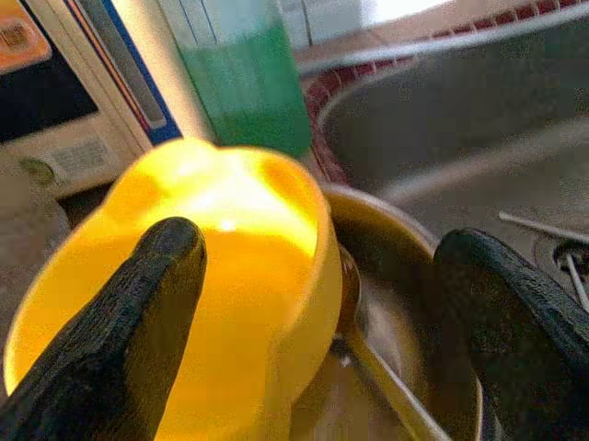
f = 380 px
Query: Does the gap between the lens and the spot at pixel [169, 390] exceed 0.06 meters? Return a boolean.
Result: True
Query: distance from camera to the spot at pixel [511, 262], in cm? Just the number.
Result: 7.7
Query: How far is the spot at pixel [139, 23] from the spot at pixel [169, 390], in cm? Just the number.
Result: 16.6
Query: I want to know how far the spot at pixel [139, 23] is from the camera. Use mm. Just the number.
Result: 172
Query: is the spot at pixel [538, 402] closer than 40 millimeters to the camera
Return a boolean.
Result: False
